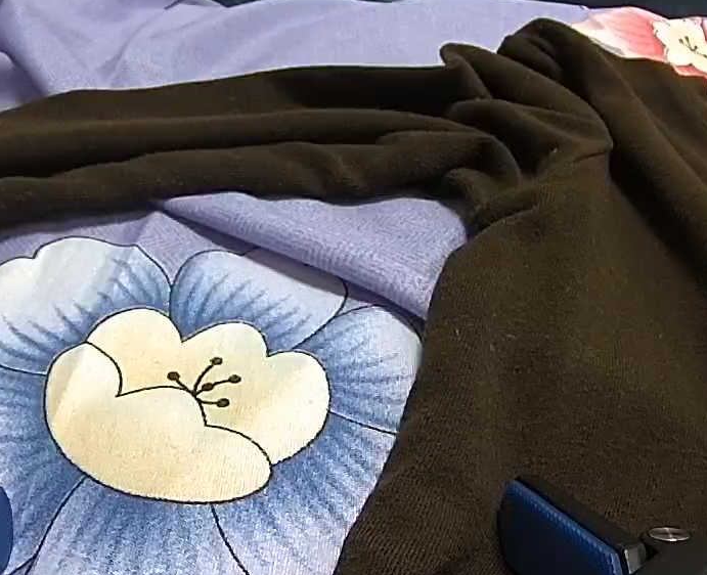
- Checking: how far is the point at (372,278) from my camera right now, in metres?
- 0.200 metres
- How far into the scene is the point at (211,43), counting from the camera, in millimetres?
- 345 millimetres
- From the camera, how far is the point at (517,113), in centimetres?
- 25.8 centimetres
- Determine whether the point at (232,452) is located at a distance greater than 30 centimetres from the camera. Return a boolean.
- false
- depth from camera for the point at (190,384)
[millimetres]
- 176 millimetres
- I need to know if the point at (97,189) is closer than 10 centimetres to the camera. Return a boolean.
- false
